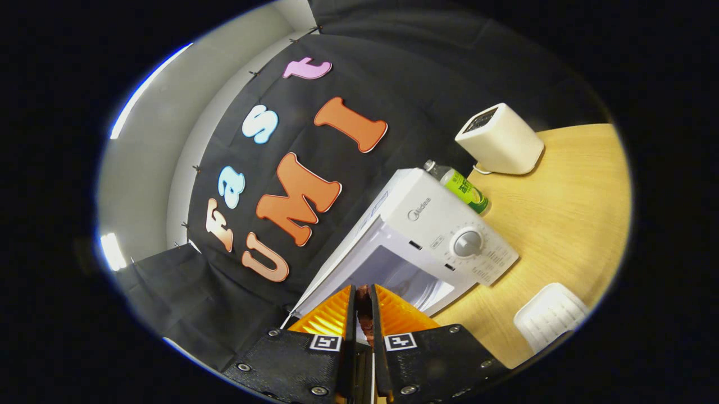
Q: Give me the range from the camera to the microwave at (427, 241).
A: approx. 19.0 cm
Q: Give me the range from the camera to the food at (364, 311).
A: approx. 10.6 cm
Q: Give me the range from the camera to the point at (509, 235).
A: approx. 26.0 cm
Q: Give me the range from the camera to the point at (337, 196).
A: approx. 70.0 cm
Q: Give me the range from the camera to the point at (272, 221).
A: approx. 76.1 cm
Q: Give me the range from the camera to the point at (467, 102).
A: approx. 53.4 cm
